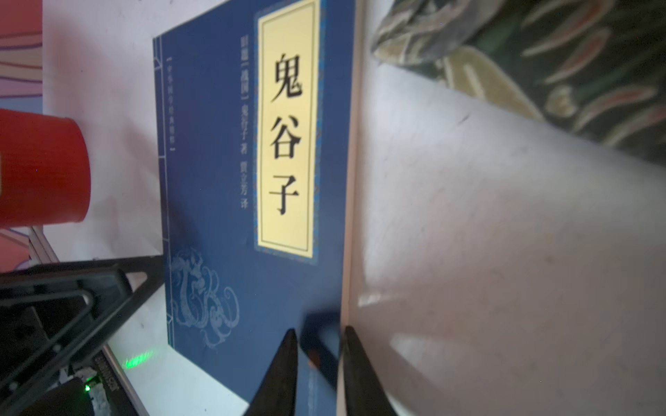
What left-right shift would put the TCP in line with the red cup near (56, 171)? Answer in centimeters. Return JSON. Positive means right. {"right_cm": -23.8}
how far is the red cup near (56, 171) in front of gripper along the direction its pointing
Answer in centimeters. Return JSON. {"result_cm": 13.4}
